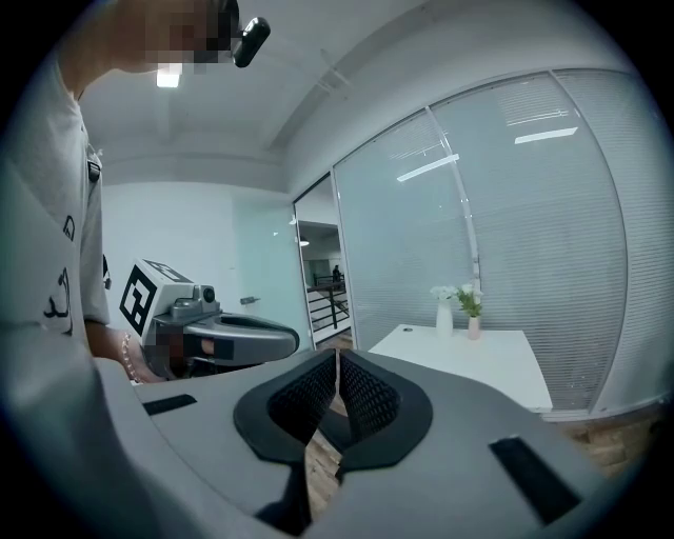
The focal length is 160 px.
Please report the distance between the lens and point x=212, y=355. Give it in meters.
0.10 meters
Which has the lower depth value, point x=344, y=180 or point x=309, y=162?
Point x=344, y=180
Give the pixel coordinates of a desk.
x=474, y=359
